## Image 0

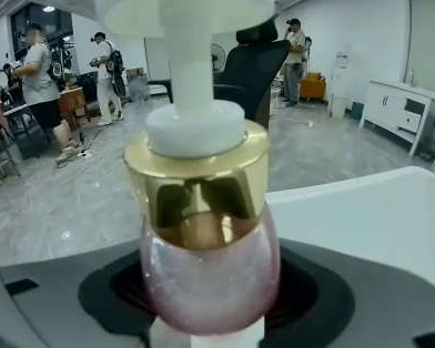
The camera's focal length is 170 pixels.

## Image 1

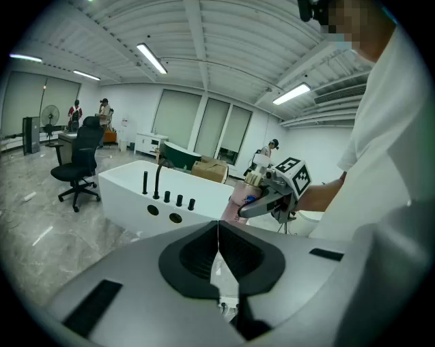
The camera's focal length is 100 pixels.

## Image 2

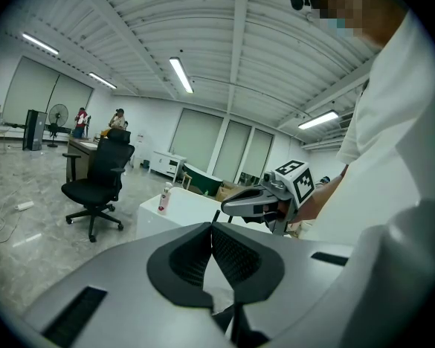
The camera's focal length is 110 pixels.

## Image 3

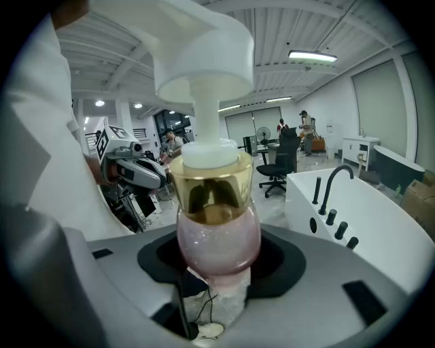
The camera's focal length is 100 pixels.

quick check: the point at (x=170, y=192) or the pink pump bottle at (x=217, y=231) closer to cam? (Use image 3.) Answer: The pink pump bottle at (x=217, y=231).
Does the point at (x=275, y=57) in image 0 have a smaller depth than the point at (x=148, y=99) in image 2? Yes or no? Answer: Yes.
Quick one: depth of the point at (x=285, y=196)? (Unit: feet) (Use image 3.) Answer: About 5.0 feet.
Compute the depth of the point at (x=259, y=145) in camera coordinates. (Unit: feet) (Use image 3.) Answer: About 18.7 feet.
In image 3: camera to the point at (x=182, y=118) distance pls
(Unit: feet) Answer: About 21.6 feet.
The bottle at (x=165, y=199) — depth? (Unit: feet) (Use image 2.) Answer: About 2.4 feet.
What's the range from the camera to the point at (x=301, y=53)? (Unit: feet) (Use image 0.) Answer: About 7.8 feet.
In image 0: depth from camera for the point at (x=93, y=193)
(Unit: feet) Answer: About 3.8 feet.
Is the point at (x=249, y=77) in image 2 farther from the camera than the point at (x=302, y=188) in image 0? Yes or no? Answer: Yes.
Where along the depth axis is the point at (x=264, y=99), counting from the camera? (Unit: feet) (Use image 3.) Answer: About 14.8 feet.
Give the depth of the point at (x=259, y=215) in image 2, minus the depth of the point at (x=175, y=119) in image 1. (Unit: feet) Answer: -9.9 feet.
